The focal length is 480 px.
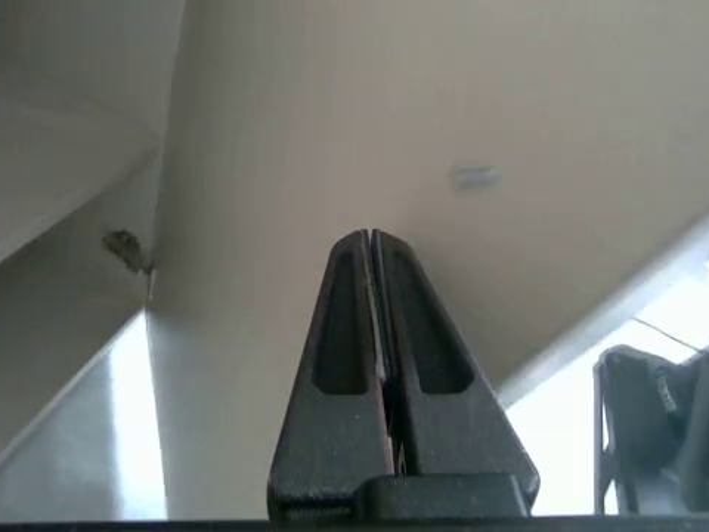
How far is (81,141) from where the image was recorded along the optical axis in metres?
0.46

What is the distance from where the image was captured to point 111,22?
46.8cm

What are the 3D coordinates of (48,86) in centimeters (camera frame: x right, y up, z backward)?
(-33.1, 19.4, -50.4)

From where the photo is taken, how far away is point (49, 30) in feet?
1.62

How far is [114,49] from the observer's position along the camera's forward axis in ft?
1.58

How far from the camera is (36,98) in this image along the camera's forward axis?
48.5cm

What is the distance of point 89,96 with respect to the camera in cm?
51.5

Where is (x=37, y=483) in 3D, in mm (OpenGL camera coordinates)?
(-414, -285, -601)

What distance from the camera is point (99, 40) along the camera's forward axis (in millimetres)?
483

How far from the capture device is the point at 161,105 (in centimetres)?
49.1

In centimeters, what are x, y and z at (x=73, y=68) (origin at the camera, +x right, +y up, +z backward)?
(-30.3, 21.2, -50.3)

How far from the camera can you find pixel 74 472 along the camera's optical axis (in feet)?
2.06
